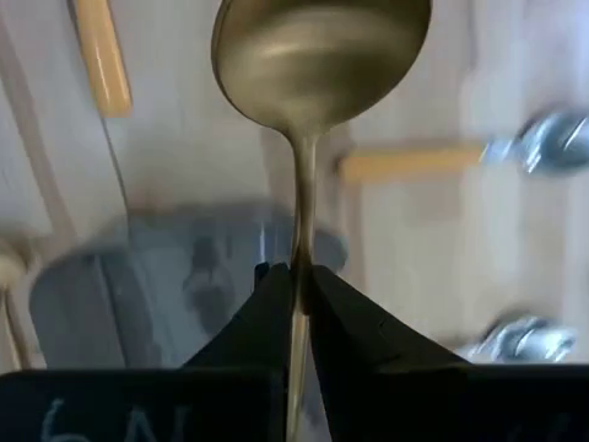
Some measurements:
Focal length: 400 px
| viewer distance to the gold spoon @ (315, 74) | 10 cm |
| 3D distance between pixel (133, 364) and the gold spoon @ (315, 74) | 24 cm |
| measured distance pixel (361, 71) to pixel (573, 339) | 35 cm |
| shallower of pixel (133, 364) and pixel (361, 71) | pixel (361, 71) |
